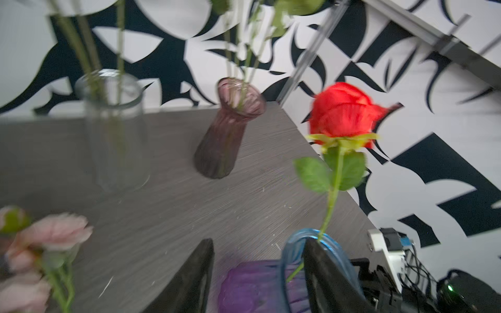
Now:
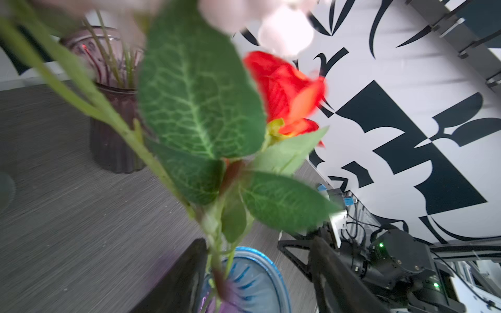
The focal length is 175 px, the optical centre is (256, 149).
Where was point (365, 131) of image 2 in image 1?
[425, 181]
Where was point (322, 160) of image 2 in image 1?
[374, 209]
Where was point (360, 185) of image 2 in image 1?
[422, 244]
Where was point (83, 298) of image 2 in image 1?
[176, 263]
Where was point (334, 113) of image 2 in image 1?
[389, 160]
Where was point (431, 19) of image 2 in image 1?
[492, 82]
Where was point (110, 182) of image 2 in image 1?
[200, 183]
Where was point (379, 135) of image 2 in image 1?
[443, 188]
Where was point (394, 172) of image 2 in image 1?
[467, 233]
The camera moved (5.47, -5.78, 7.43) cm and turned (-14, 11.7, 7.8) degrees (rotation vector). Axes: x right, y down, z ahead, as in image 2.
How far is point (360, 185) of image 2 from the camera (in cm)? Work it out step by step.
Same point in image 1: (422, 244)
Lens distortion: small, but non-square pixels can throw off triangulation
Depth by eye ≈ 64.5 cm
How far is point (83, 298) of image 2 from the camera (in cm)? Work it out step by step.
Same point in image 1: (176, 263)
Lens distortion: small, but non-square pixels can throw off triangulation
Depth by eye ≈ 24.2 cm
